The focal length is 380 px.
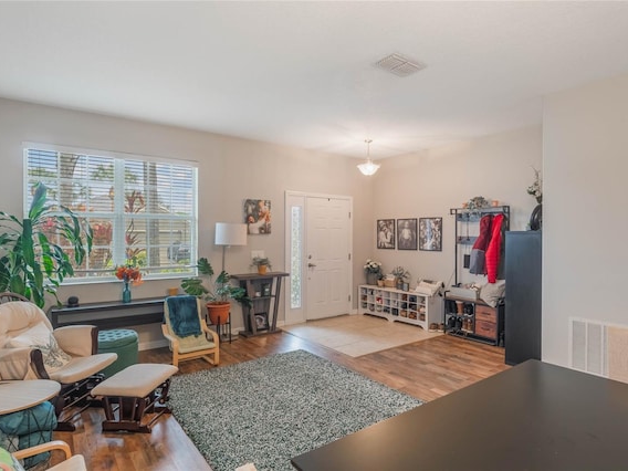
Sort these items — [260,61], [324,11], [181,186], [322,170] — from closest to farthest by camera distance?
[324,11] → [260,61] → [181,186] → [322,170]

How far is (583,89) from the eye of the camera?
338 centimetres

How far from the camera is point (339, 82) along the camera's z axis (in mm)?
3397

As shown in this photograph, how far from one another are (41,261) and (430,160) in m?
5.34

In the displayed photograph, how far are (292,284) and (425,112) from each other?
3.32 meters

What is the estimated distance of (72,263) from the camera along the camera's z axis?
172 inches

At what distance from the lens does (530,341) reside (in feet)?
12.9

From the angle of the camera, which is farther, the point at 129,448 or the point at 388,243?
the point at 388,243

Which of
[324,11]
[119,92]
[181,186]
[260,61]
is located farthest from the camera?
[181,186]

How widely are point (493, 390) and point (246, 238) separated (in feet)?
13.8

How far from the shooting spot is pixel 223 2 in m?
2.28

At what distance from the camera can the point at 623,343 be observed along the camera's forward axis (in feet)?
5.49

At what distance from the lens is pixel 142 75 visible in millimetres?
3360

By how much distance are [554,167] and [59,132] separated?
17.2 ft

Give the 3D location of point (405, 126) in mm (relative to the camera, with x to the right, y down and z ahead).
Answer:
(1165, -1386, 4743)

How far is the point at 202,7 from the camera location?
2.34 meters

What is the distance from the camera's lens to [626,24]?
7.90 feet

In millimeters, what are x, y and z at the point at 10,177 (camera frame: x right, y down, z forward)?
(-3156, -605, 4047)

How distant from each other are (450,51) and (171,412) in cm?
354

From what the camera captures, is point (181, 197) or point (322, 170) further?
point (322, 170)

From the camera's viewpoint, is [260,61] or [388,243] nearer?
[260,61]

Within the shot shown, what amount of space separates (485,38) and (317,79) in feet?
4.57

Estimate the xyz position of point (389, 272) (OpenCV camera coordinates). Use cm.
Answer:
(138, 67, 676)
